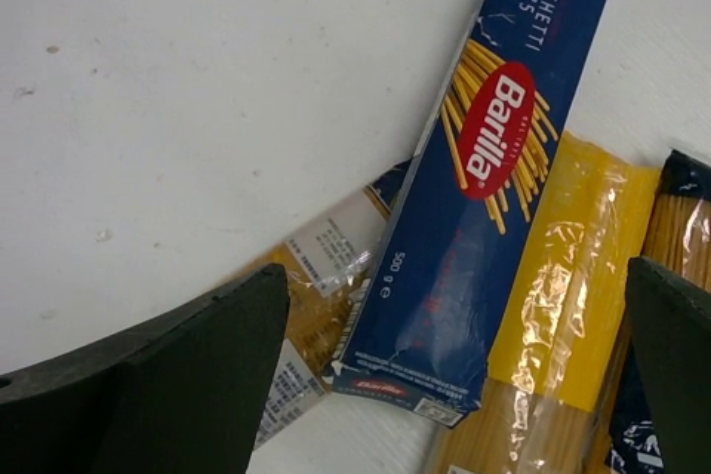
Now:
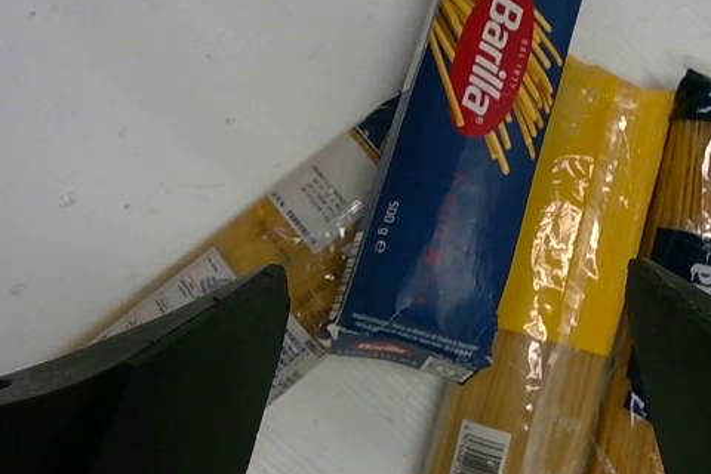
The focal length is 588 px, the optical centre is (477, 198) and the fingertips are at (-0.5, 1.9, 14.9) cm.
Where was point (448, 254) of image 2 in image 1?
[446, 302]
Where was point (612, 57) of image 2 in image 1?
[605, 135]
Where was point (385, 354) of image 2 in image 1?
[382, 394]
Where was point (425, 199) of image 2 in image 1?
[428, 252]
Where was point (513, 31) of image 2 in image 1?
[515, 109]
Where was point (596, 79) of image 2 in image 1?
[589, 154]
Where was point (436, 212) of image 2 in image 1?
[437, 265]
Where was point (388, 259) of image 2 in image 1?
[391, 305]
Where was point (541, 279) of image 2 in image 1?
[530, 334]
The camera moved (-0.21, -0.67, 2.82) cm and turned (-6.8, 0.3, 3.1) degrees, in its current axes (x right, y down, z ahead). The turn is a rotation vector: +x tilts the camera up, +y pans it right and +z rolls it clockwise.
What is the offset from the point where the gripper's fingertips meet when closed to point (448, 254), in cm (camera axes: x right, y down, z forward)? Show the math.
Same point in image 1: (446, 302)
Lens distortion: small
Without the rotation = (446, 302) rotated by (6.8, -0.3, -3.1) degrees = (447, 233)
Shift in y = 233 - 254 = -21 px
Pixels from centre = 233 - 198 = 35 px
Depth = (focal length * move down - pixels from centre * move ahead) / shift = (588 * (-0.67) - 35 * 2.82) / (-21) = (-393.96 - 98.7) / (-21) = -492.66 / (-21) = 23.5 cm
Right of the camera = (x - centre x) * depth / focal length = (448 - 477) * 23.5 / 588 = -1.2 cm
Down from the camera = (y - centre y) * depth / focal length = (254 - 198) * 23.5 / 588 = 2.2 cm
From the fingertips = (right, down, depth) - fingertips = (-1.2, 2.2, 23.5) - (-0.5, 1.9, 14.9) = (-0.7, 0.3, 8.6) cm
Between the fingers? no
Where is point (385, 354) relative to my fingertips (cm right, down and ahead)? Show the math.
Same point in image 1: (382, 394)
Lens distortion: small
Without the rotation = (382, 394) rotated by (6.8, -0.3, -3.1) degrees = (390, 324)
Shift in y = 324 - 354 = -30 px
Pixels from centre = 324 - 198 = 126 px
Depth = (focal length * move down - pixels from centre * move ahead) / shift = (588 * (-0.67) - 126 * 2.82) / (-30) = (-393.96 - 355.32) / (-30) = -749.28 / (-30) = 25.0 cm
Right of the camera = (x - centre x) * depth / focal length = (385 - 477) * 25.0 / 588 = -3.9 cm
Down from the camera = (y - centre y) * depth / focal length = (354 - 198) * 25.0 / 588 = 6.6 cm
From the fingertips = (right, down, depth) - fingertips = (-3.9, 6.6, 25.0) - (-0.5, 1.9, 14.9) = (-3.4, 4.7, 10.1) cm
Between the fingers? no
